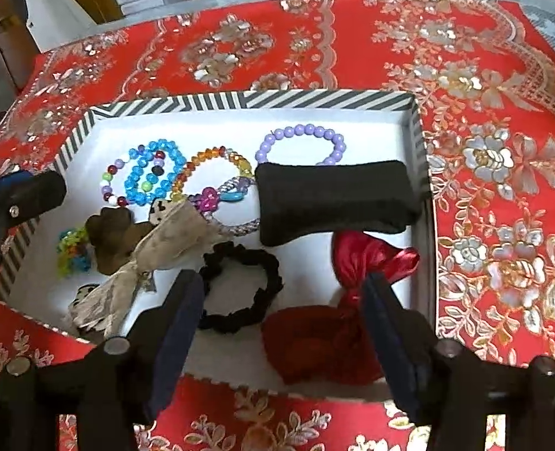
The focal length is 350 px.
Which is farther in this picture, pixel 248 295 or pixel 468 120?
pixel 468 120

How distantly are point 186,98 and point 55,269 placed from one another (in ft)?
0.64

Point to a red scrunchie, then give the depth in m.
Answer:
(340, 323), 0.189 m

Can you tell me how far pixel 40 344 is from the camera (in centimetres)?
23.2

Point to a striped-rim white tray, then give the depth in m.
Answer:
[248, 100], 0.288 m

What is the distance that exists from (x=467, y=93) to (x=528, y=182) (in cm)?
11.4

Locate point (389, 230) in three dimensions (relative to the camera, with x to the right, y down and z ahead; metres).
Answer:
(0.074, 0.004, 0.224)

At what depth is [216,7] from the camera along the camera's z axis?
1.472ft

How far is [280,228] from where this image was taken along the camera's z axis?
231 millimetres

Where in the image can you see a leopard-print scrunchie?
(156,254)

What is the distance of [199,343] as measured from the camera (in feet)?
0.71

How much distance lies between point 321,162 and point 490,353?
0.19 metres

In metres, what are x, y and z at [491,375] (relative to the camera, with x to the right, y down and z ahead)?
(0.054, 0.040, 0.071)

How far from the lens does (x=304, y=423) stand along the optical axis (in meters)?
0.18

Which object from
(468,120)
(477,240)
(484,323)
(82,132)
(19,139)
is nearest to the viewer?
(484,323)

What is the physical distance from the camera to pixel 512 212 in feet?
0.72

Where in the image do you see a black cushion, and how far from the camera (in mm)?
(334, 200), 221 mm

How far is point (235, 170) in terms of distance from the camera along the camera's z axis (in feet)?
0.93

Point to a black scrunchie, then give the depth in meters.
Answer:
(242, 294), 0.228 meters

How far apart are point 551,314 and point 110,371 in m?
0.25

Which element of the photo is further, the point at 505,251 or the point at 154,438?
the point at 505,251

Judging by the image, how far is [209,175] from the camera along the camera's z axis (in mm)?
287
